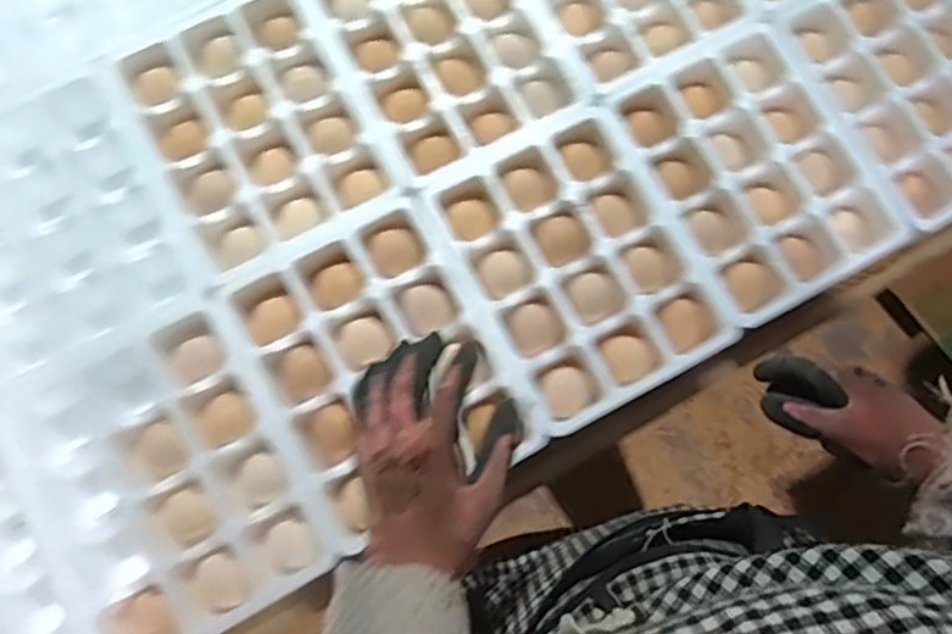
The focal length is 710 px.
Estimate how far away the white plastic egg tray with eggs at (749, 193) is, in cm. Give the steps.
Endpoints: (677, 48), (822, 289)
Real size ≈ 26.0 cm
Apparent size = √((822 − 677)² + (289 − 48)²) = 281 px
Distance = focal length × real size ÷ apparent size = 710 × 26.0 ÷ 281 = 65.7 cm
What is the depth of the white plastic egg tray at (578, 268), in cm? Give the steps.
Endpoints: (513, 145), (642, 381)
Real size ≈ 23.8 cm
Apparent size = √((642 − 513)² + (381 − 145)²) = 269 px
Distance = focal length × real size ÷ apparent size = 710 × 23.8 ÷ 269 = 62.8 cm
